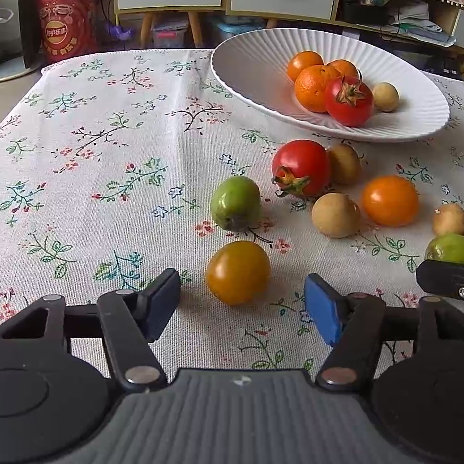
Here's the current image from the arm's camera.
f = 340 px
Prompt: If a vertical line swept across the image from right to left, which would it hit last: the yellow-orange tomato at pixel column 389, row 199 or the green fruit at pixel column 235, row 204?
Response: the green fruit

Prompt: Swinging the camera left or right would put the yellow-orange tomato at pixel column 389, row 199 farther from the centre of view. Which is it?
Response: left

